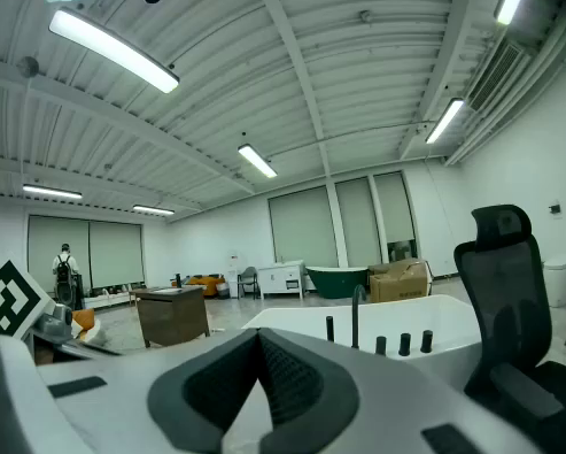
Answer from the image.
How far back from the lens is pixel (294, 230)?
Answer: 15.0 feet.
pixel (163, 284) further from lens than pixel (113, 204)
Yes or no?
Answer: Yes.
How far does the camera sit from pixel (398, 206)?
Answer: 12.8 feet.
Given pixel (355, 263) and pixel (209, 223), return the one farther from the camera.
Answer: Pixel (209, 223).
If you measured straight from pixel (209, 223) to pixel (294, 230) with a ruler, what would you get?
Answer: 8.9 feet.
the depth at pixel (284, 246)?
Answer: 15.1 feet.
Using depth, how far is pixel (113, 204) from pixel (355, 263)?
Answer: 21.7 feet.
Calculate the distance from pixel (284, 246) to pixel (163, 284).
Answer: 14.3 feet.
